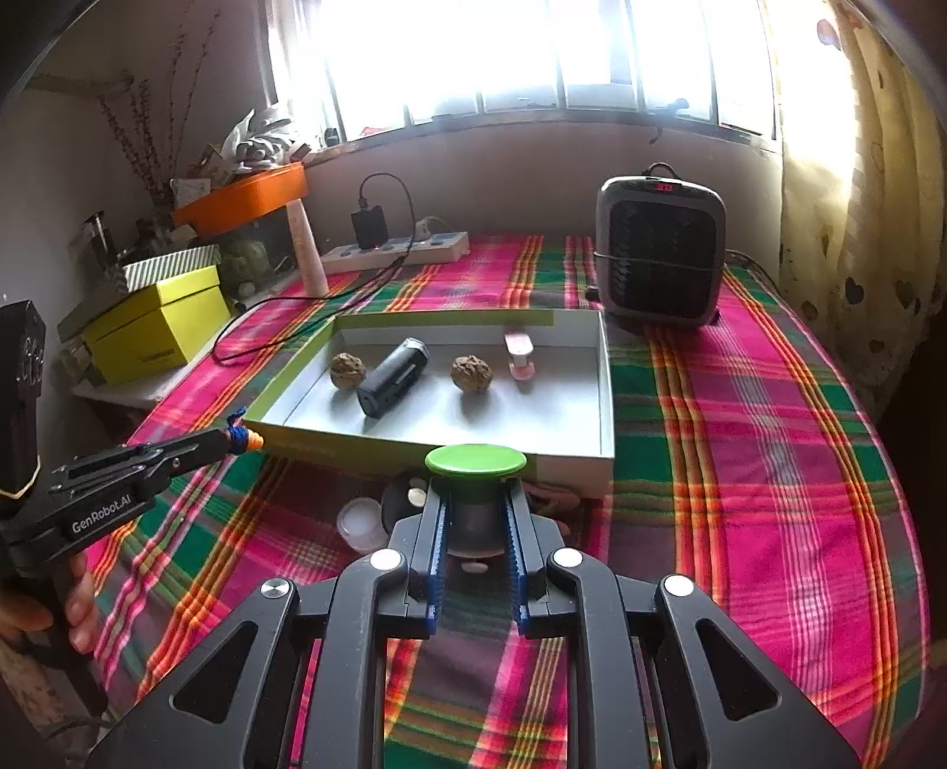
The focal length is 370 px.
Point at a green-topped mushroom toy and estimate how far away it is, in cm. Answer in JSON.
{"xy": [474, 468], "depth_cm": 11.0}
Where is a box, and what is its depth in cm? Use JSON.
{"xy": [166, 321], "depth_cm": 36.3}
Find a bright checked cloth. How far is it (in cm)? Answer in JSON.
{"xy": [754, 481], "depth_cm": 16.8}
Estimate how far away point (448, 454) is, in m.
0.12
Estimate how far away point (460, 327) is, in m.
0.30
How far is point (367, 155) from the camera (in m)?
0.56
